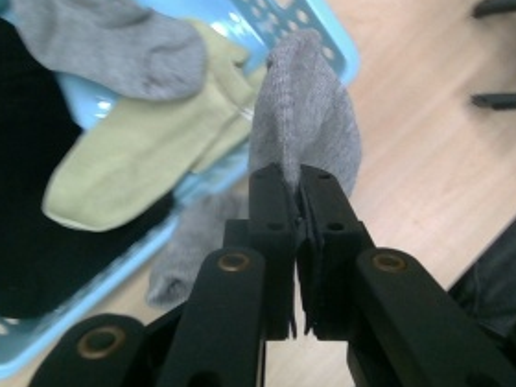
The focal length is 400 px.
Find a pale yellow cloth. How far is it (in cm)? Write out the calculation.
Pixel: (157, 140)
Edge pixels: (117, 105), (186, 170)
Span in the image = √((186 − 117)² + (170 − 105)²) = 95 px
Real span ≈ 7.3 cm
Distance from the camera = focal length × real span ÷ span in the image = 400 × 7.3 ÷ 95 = 30.7 cm
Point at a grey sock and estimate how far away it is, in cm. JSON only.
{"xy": [100, 39], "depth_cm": 28.8}
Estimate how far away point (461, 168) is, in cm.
37.7
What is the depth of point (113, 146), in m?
0.300
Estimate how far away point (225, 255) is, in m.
0.073
